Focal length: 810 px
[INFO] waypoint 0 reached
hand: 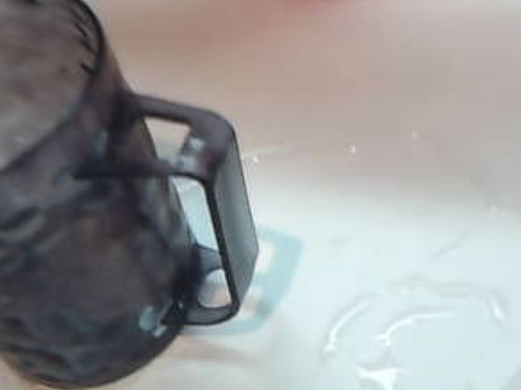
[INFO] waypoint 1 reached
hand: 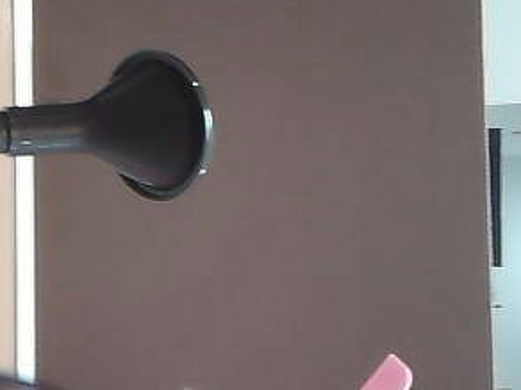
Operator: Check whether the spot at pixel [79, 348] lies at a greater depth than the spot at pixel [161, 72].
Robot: Yes.
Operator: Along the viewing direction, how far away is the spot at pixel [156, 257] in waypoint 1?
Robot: 578 mm.
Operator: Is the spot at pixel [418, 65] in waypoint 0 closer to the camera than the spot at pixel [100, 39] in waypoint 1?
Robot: Yes.
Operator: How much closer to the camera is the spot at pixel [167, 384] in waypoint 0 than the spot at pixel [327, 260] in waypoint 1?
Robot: 305 mm.
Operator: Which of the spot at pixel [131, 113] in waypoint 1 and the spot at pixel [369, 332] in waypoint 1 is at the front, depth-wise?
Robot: The spot at pixel [131, 113] in waypoint 1.
